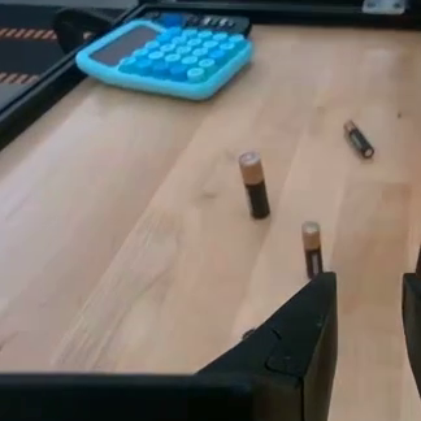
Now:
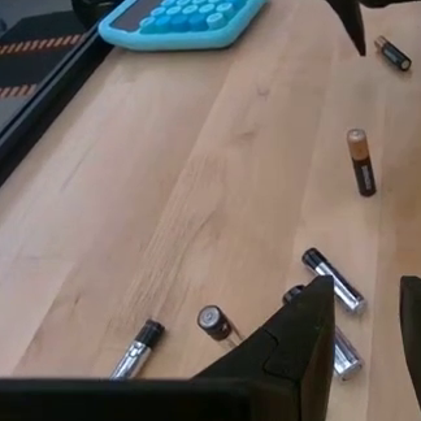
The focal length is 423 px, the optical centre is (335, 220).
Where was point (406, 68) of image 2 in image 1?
[368, 156]
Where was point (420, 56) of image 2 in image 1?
[383, 147]
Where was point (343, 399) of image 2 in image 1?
out of view
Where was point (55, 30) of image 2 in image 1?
[28, 22]
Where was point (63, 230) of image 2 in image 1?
out of view
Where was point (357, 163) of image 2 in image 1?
[309, 252]
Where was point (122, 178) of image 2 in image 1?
[74, 219]
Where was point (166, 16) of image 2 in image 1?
[148, 59]
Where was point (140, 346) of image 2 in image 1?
hidden
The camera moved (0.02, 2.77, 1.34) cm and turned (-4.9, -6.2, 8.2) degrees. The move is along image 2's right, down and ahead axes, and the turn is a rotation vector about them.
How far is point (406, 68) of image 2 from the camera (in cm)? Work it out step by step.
Same point in image 1: (368, 156)
Lens distortion: small
With the camera's turn undone = (368, 156) rotated by (4.9, 6.2, -8.2) degrees = (403, 110)
Disparity in y = 110 - 68 = 42 px
Pixels from centre = 110 - 220 = -110 px
Depth = (focal length * move down - pixels from centre * move ahead) / disparity = (423 * 2.77 - (-110) * 1.34) / 42 = (1171.71 - (-147.4)) / 42 = 1319.11 / 42 = 31.4 cm
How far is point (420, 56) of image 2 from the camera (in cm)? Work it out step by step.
Same point in image 1: (383, 147)
Lens distortion: small
With the camera's turn undone = (383, 147) rotated by (4.9, 6.2, -8.2) degrees = (417, 98)
Disparity in y = 98 - 56 = 42 px
Pixels from centre = 98 - 220 = -122 px
Depth = (focal length * move down - pixels from centre * move ahead) / disparity = (423 * 2.77 - (-122) * 1.34) / 42 = (1171.71 - (-163.48)) / 42 = 1335.19 / 42 = 31.8 cm
